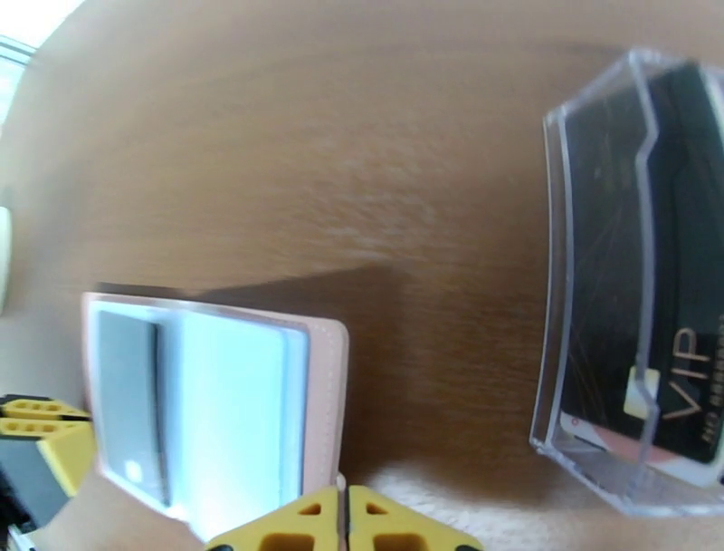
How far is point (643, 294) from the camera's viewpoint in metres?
0.064

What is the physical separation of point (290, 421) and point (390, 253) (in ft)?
0.201

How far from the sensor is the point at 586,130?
8.3 cm

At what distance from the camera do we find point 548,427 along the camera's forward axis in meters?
0.100

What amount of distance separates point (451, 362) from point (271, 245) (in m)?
0.074

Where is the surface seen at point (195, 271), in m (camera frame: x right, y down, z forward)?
(-0.065, -0.011, 0.145)

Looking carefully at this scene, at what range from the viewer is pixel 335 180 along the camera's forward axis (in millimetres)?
126

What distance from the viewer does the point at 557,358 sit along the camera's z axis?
9.8 cm

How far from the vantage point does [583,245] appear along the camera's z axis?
8.9cm

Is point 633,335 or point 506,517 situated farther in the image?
point 506,517

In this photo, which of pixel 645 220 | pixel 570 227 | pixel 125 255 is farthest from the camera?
pixel 125 255

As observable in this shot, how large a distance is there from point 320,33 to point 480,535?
20.3 centimetres

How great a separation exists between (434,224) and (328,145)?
0.156ft

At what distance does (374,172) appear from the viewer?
0.400 ft

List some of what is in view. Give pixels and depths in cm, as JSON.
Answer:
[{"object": "stand", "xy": [588, 316], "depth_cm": 8.5}]

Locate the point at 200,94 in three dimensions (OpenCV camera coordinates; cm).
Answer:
(-7.3, -9.7, 14.9)

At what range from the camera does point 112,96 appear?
176mm

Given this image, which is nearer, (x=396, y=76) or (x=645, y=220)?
(x=645, y=220)
